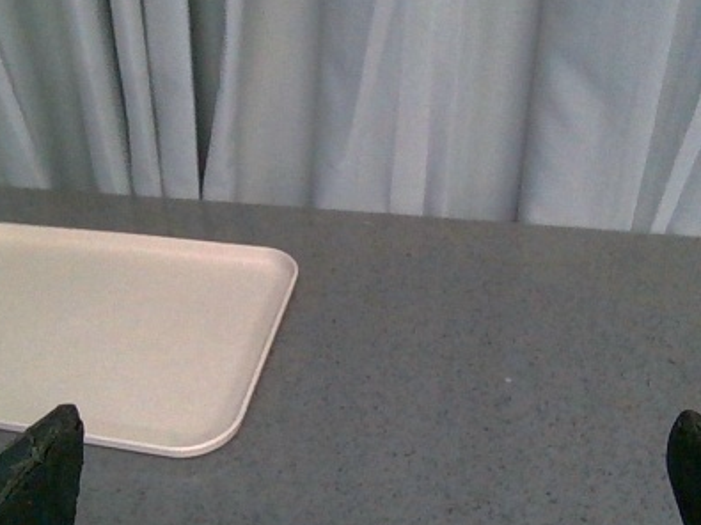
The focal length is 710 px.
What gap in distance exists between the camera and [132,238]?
611 mm

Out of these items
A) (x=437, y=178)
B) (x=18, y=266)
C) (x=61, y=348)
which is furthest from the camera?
(x=437, y=178)

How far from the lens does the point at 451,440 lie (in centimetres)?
42.4

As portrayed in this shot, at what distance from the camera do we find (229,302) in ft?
1.782

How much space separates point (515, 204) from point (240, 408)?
1.120 feet

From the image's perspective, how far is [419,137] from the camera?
60.7cm

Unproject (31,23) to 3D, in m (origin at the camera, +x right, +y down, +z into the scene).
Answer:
(-0.292, -0.218, 0.631)

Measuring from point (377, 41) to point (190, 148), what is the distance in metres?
0.212

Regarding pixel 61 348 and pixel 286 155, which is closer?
pixel 61 348

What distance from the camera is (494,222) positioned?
2.179 feet

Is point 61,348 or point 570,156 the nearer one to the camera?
point 61,348

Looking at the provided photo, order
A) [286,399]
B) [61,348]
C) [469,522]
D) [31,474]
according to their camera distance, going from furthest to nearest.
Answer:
[61,348]
[286,399]
[469,522]
[31,474]

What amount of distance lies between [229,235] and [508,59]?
282 mm

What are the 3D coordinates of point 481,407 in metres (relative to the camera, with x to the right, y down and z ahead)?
(0.082, 0.091, 0.449)

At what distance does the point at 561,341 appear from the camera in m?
0.508

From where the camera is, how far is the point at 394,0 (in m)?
0.530

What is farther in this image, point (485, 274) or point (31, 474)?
point (485, 274)

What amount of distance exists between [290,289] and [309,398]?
119mm

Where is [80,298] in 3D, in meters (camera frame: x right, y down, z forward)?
(-0.212, 0.028, 0.545)

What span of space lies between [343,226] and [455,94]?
0.505 feet

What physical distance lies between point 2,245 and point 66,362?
19.6 cm

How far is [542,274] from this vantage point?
0.586m

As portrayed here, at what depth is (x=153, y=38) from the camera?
600 millimetres
